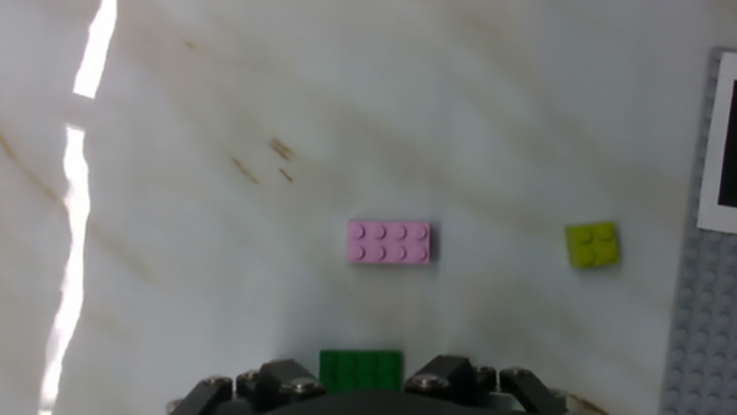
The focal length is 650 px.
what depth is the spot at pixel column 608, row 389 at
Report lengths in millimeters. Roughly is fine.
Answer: Around 259 millimeters
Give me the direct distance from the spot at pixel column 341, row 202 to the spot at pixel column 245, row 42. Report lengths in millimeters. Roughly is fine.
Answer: Around 75 millimeters
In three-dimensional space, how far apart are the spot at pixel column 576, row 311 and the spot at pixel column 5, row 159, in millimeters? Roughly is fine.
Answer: Around 233 millimeters
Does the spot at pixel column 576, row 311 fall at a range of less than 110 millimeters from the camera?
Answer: Nope
